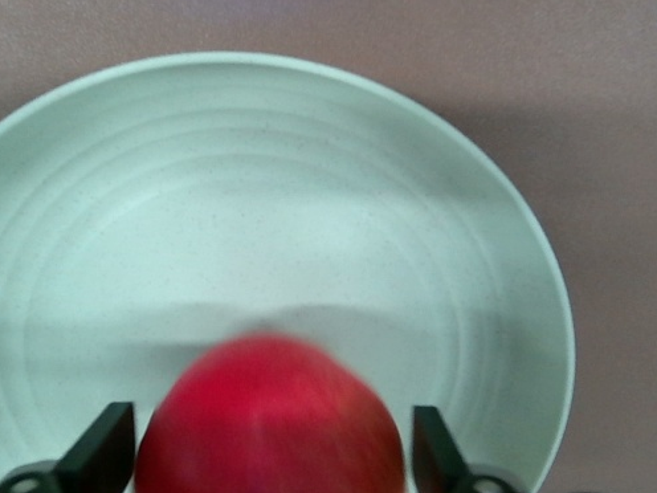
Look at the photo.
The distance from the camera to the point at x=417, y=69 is 17.0 cm.
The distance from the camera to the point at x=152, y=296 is 17.9 cm.
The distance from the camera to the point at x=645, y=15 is 17.1 cm.
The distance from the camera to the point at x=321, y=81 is 15.3 cm.
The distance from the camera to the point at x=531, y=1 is 16.7 cm.
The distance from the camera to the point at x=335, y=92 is 15.5 cm.
